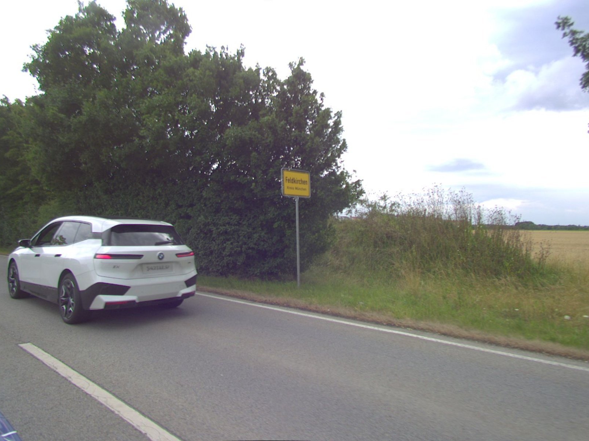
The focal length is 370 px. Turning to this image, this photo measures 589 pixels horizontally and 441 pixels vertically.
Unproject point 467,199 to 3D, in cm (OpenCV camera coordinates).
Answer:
(641, -77, 1413)

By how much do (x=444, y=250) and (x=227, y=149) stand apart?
8.21 metres

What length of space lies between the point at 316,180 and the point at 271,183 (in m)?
1.25

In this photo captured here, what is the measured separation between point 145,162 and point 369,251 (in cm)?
904

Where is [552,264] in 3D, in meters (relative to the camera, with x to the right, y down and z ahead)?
(9.85, 1.65, 14.75)

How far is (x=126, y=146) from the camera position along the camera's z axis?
1183 cm

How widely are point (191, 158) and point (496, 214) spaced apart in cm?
1033

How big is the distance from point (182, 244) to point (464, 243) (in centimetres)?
1099

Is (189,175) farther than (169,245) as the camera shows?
Yes

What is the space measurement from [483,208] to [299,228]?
23.3 feet

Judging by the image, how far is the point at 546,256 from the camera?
13.0 m

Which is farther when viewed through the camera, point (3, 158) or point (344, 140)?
point (3, 158)

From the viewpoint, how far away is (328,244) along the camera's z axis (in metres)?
11.0

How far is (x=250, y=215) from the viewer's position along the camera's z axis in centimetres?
1081

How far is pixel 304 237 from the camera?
414 inches

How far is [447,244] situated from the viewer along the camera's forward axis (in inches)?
522

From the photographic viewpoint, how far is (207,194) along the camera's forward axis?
1047 centimetres

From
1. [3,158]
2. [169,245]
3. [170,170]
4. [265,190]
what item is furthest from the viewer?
[3,158]

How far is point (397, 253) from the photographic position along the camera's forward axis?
1376cm

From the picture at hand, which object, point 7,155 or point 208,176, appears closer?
point 208,176

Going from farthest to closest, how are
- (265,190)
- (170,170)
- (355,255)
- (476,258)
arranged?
(355,255) > (476,258) > (170,170) > (265,190)

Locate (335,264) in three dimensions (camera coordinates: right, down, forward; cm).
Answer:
(158, 165, 1425)

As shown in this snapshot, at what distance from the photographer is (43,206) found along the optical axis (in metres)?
20.8
